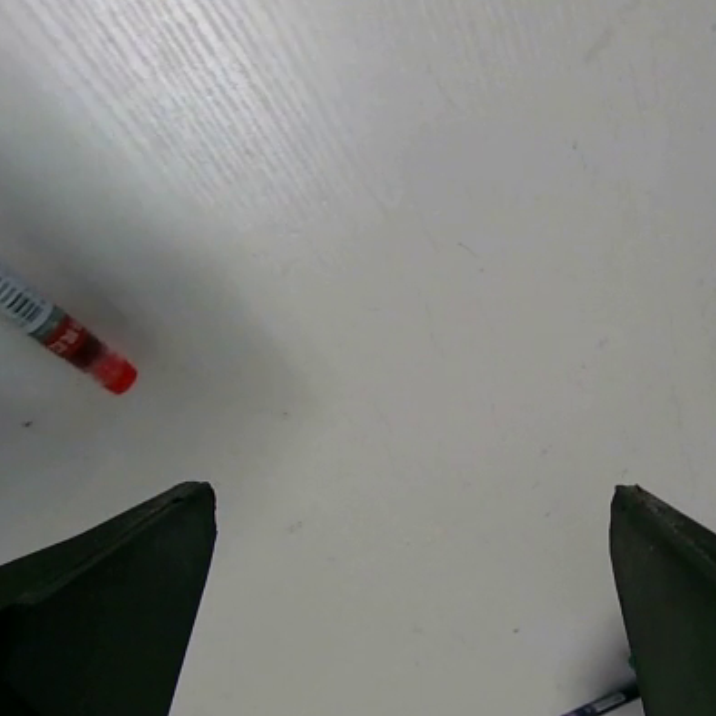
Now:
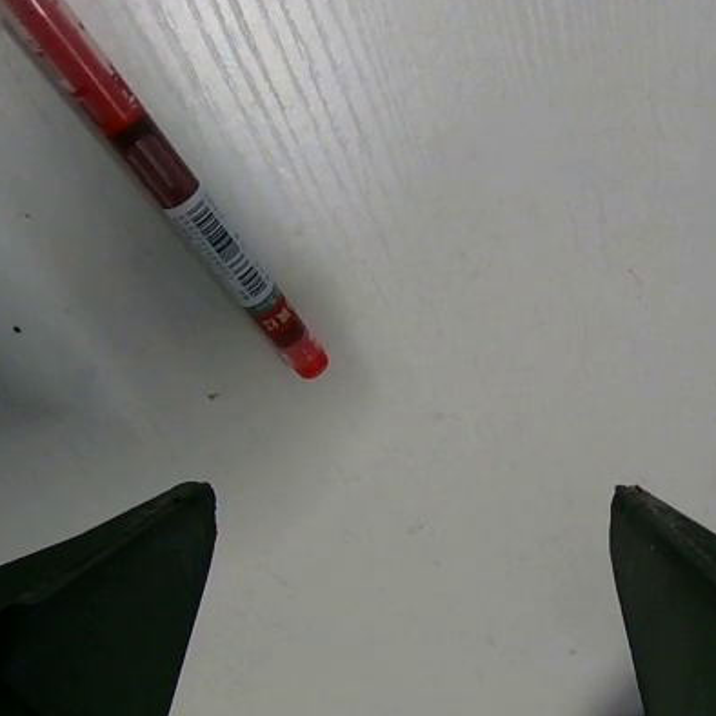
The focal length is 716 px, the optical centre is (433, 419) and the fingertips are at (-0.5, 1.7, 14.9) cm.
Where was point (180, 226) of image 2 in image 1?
out of view
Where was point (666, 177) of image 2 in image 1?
[472, 147]
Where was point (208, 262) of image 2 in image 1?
out of view
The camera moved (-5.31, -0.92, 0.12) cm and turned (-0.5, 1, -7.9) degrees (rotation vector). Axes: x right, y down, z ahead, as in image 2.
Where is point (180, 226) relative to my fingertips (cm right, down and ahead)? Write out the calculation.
In image 1: out of view, so can't triangulate
Depth by eye ≈ 15.0 cm
Right of the camera = (x - centre x) × depth / focal length = (180 - 433) × 15.0 / 716 = -5.3 cm
Down from the camera = (y - centre y) × depth / focal length = (226 - 419) × 15.0 / 716 = -4.0 cm
From the fingertips = (right, down, depth) - fingertips = (-5.3, -4.0, 15.0) - (-0.5, 1.7, 14.9) = (-4.8, -5.7, 0.1) cm
Would the fingertips close on that exact spot? no
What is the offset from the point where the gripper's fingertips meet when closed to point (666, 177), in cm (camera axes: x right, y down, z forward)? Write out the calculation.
In image 1: (472, 147)
Lens distortion: small
Corrected for the turn = (472, 147) rotated by (0.5, -1, 7.9) degrees = (497, 147)
Disparity in x = 497 - 666 = -169 px
Pixels from centre = 497 - 433 = 64 px
Depth = (focal length × move right - pixels from centre × move ahead) / disparity = (716 × (-5.31) - 64 × 0.12) / (-169) = (-3801.96 - 7.68) / (-169) = -3809.64 / (-169) = 22.5 cm
Right of the camera = (x - centre x) × depth / focal length = (666 - 433) × 22.5 / 716 = 7.3 cm
Down from the camera = (y - centre y) × depth / focal length = (177 - 419) × 22.5 / 716 = -7.6 cm
From the fingertips = (right, down, depth) - fingertips = (7.3, -7.6, 22.5) - (-0.5, 1.7, 14.9) = (7.8, -9.3, 7.6) cm
Would the fingertips close on that exact spot? no
